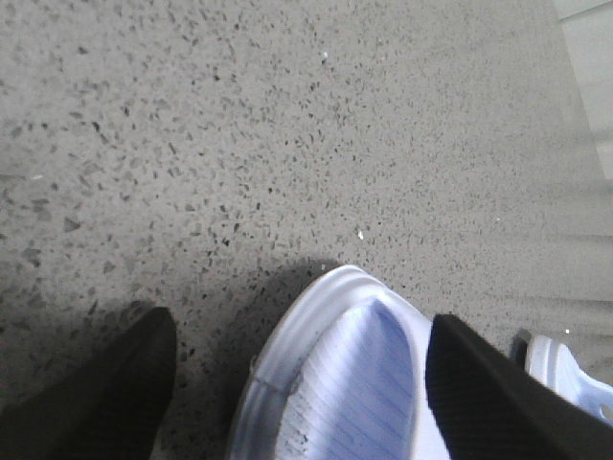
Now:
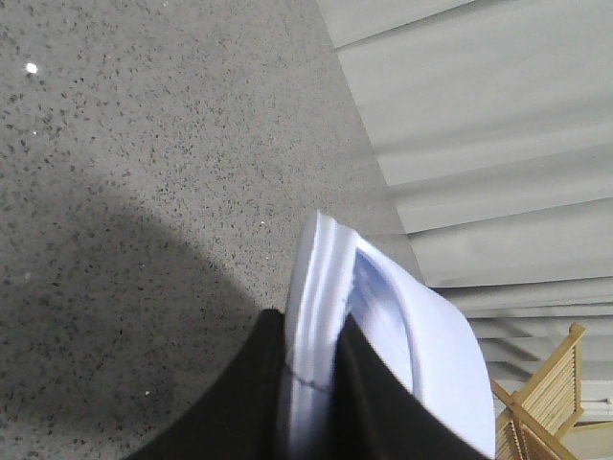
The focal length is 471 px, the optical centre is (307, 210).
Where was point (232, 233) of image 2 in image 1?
[473, 229]
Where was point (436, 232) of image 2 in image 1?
out of view
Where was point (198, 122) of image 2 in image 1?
[447, 107]
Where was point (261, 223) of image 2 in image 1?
[497, 219]
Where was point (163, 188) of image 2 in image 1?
[420, 179]
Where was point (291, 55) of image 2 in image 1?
[523, 29]
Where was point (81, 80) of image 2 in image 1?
[361, 65]
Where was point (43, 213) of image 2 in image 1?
[334, 203]
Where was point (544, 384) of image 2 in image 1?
out of view
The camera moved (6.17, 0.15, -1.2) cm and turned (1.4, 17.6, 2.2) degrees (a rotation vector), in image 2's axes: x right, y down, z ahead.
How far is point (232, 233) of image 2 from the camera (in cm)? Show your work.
Match in image 1: (473, 229)
Lens distortion: small
Corrected for the turn = (473, 229) rotated by (-1.4, -17.6, -2.2) degrees = (323, 236)
Shift in x = 323 - 232 = 91 px
Pixels from centre = 323 - 307 = 16 px
Depth = (focal length · move right - pixels from centre · move ahead) / shift = (471 · 6.17 - 16 · (-1.2)) / 91 = (2906.07 - (-19.2)) / 91 = 2925.27 / 91 = 32.1 cm
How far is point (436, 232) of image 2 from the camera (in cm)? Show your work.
Match in image 1: out of view, so can't triangulate
Depth by eye ≈ 88.3 cm
